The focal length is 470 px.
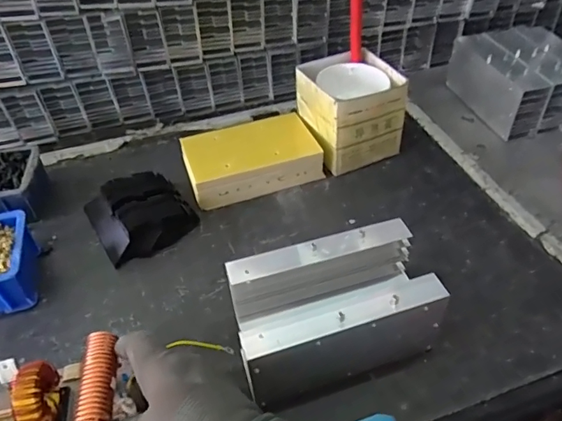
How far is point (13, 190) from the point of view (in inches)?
22.18

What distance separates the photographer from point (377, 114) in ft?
1.958

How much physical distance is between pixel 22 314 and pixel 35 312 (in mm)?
13

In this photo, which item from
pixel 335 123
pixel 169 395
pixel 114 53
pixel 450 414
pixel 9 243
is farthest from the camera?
pixel 114 53

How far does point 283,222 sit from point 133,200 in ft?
0.591

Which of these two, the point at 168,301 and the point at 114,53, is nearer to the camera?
the point at 168,301

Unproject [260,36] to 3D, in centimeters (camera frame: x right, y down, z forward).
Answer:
(-3.2, -27.1, 72.9)

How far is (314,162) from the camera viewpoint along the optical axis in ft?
1.999

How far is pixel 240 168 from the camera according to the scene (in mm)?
580

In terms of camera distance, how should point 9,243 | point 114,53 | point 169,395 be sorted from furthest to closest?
point 114,53, point 9,243, point 169,395

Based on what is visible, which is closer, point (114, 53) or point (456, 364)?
point (456, 364)

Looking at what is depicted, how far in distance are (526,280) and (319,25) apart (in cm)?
49.0

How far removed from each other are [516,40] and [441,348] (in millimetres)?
652

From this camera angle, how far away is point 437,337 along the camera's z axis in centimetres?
43.3

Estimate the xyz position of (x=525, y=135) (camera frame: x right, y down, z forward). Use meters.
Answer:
(0.374, -0.115, 0.704)

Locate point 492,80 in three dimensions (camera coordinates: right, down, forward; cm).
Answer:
(32.7, -20.1, 71.5)

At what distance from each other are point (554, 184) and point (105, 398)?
0.589 metres

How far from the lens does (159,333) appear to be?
0.464 meters

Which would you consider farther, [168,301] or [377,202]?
[377,202]

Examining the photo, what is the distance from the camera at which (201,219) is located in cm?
57.7

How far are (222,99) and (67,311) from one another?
42.3 centimetres

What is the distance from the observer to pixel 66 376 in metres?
0.418

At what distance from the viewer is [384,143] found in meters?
0.635
